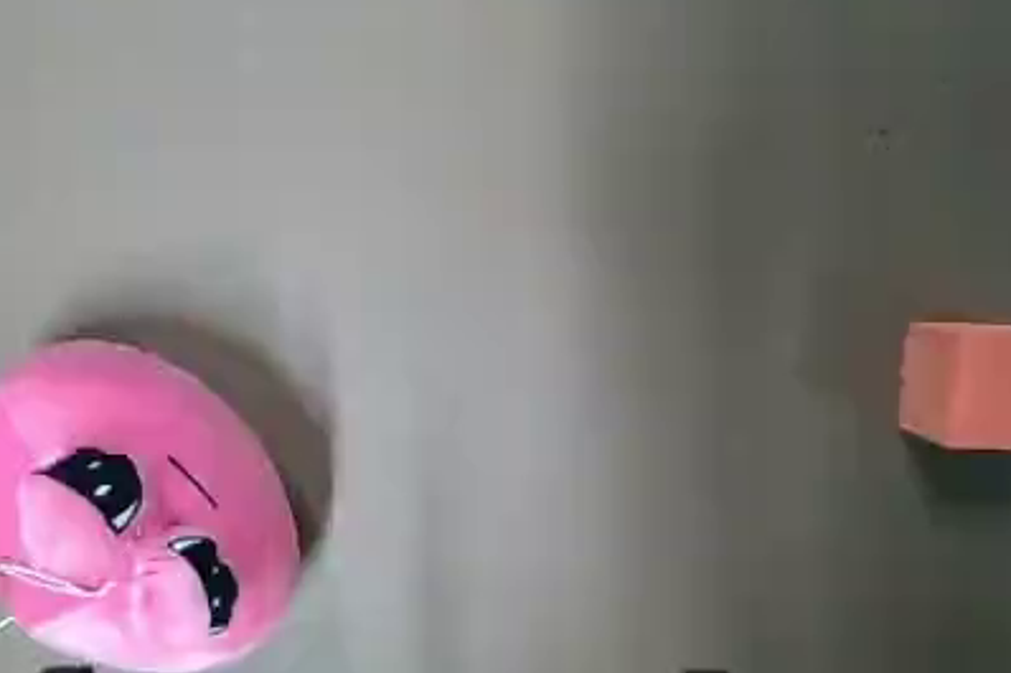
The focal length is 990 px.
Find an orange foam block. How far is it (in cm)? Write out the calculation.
Pixel: (981, 384)
Edge pixels: (979, 447), (987, 325)
Size in the image = √((987 − 979)² + (447 − 325)²) = 122 px
Actual size ≈ 6.6 cm
Distance from the camera = focal length × actual size / size in the image = 990 × 6.6 / 122 = 53.6 cm
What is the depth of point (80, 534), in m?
0.431
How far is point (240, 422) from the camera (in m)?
0.534
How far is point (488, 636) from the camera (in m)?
0.607
